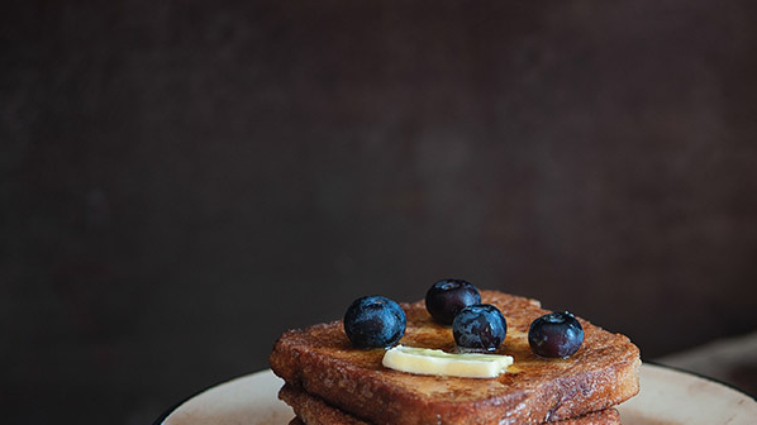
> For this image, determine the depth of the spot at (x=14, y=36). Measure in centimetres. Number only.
98.4
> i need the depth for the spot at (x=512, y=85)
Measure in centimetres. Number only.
114.2
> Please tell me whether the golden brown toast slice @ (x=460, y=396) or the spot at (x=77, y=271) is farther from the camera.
spot at (x=77, y=271)
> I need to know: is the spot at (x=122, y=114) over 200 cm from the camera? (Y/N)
N
